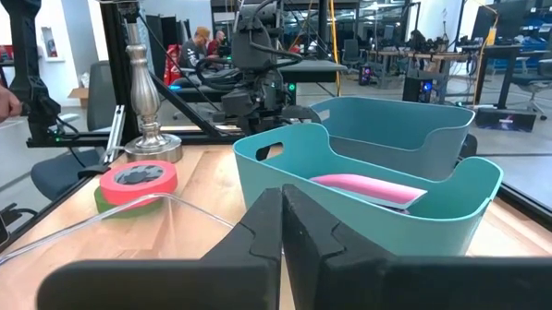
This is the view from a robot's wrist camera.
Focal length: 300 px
Query: Pushing it away from the image centre, which direction does the green tape roll go: left or right?
Result: left
Query: If a person has spotted the pink stapler, is looking rightward in the picture the right advice for finding the green tape roll?
Result: no
